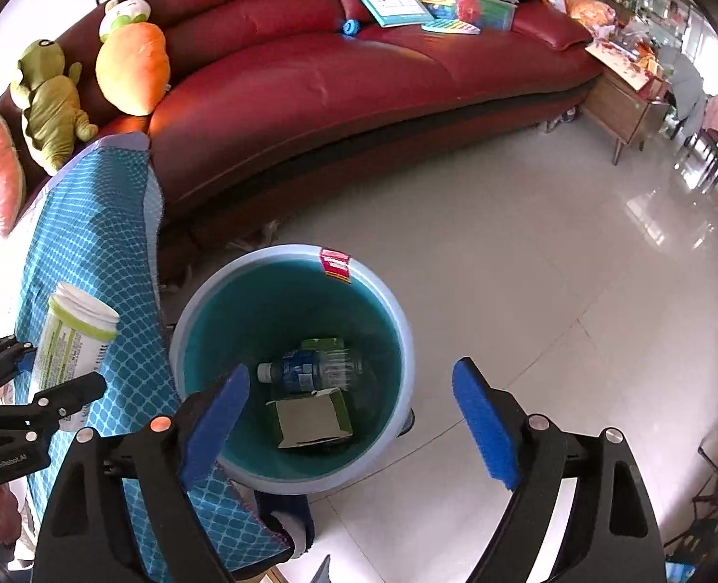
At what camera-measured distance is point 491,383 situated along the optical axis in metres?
0.610

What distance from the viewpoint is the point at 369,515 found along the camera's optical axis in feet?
1.653

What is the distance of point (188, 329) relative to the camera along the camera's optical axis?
25.6 centimetres

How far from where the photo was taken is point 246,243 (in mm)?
770

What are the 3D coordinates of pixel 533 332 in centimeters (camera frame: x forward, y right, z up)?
(65.1, 44.0, -10.4)

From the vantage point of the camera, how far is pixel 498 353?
2.092 ft

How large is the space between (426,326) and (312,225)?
411mm

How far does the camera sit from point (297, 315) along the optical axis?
37.7cm

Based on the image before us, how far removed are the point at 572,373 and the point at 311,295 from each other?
0.686 meters

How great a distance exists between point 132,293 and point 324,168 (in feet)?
1.657

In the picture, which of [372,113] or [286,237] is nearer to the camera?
[372,113]

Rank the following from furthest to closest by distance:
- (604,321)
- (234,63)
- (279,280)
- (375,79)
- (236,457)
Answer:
1. (604,321)
2. (234,63)
3. (375,79)
4. (279,280)
5. (236,457)

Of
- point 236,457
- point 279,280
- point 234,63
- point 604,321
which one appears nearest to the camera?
point 236,457

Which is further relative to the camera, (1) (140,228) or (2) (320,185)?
(2) (320,185)

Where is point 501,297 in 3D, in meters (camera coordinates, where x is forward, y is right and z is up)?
(0.697, 0.364, -0.016)

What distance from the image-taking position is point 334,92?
1.574 ft

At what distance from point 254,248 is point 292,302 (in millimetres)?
484

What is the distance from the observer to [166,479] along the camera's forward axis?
4.7cm

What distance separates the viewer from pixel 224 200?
560mm

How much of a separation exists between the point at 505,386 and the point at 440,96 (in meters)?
0.692

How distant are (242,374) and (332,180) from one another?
2.113ft

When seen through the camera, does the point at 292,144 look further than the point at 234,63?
No

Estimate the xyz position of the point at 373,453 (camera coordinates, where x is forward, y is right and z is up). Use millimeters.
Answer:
(201, 12, -123)
